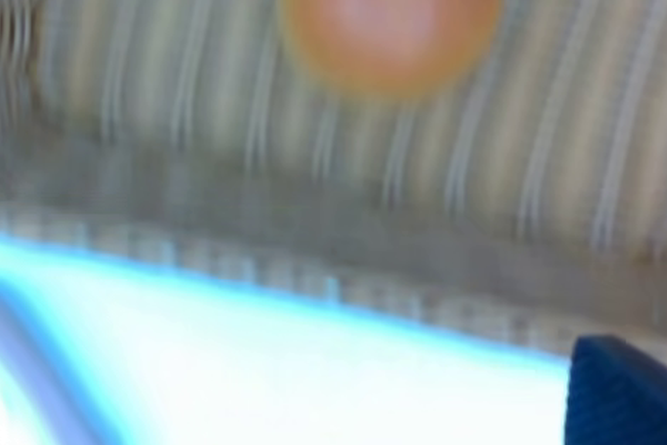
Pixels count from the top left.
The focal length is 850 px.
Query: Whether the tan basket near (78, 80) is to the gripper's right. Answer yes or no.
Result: no
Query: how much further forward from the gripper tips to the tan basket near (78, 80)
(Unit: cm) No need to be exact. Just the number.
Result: 18
